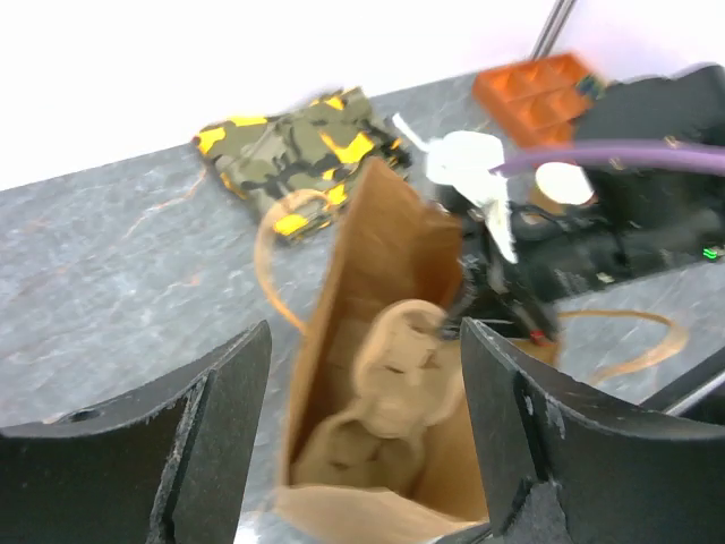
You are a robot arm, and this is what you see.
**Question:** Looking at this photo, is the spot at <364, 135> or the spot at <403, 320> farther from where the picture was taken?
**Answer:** spot at <364, 135>

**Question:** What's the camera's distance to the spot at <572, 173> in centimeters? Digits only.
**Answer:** 71

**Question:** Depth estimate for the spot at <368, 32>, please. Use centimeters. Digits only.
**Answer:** 77

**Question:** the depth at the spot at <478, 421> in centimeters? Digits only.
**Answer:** 13

